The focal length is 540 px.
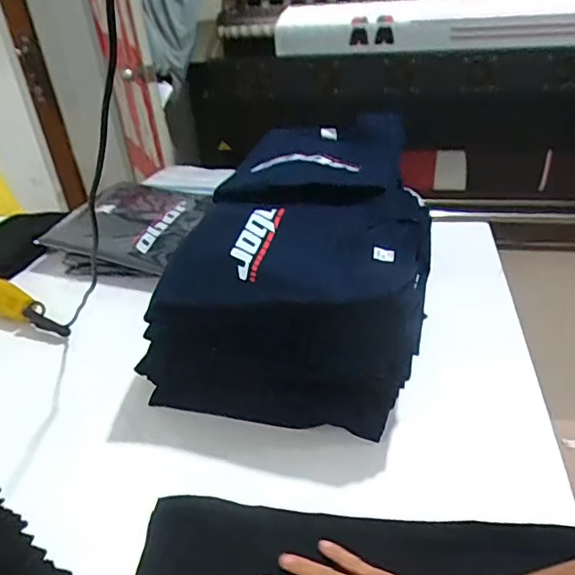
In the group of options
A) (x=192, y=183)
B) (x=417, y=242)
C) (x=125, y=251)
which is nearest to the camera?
(x=417, y=242)

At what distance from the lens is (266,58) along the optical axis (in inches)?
88.01

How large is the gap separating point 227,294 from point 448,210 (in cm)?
217.3

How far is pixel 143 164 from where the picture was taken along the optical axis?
2.270m

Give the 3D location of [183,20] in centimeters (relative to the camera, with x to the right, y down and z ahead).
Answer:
(-42.3, -108.2, 218.1)

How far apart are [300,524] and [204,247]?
361 millimetres

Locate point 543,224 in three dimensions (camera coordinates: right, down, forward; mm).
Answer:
(1122, -278, 2360)

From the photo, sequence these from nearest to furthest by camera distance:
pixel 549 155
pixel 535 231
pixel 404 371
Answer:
pixel 404 371 < pixel 549 155 < pixel 535 231

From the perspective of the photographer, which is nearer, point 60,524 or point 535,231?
point 60,524

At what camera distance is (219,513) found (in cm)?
62.0

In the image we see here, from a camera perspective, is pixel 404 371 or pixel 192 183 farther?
pixel 192 183

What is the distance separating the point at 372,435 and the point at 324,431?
0.214 ft

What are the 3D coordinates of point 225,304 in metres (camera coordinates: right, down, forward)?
(-0.080, 0.022, 0.703)

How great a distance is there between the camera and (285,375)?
2.404 feet

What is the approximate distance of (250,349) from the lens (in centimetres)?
73.0

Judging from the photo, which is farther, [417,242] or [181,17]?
[181,17]

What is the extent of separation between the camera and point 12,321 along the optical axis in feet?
3.178

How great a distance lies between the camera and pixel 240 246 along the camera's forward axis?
29.43 inches

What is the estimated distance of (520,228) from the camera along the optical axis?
2354mm

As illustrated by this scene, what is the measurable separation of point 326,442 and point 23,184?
4.938 ft

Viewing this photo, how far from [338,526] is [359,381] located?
17.5 centimetres

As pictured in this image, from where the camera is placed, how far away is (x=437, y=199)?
2.644 meters

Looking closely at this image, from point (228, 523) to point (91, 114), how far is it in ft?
7.616
